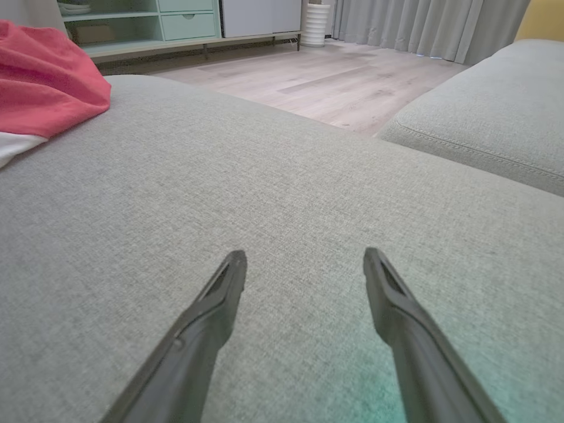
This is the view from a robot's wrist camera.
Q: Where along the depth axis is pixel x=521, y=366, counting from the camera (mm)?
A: 99 mm
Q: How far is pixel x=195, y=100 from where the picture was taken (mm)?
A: 352 mm
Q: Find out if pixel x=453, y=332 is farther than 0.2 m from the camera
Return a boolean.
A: False
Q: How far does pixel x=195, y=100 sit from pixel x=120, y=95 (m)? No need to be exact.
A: 0.09 m
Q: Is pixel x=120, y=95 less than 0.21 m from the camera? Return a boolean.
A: False
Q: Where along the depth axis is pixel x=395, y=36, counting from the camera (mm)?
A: 3156 mm
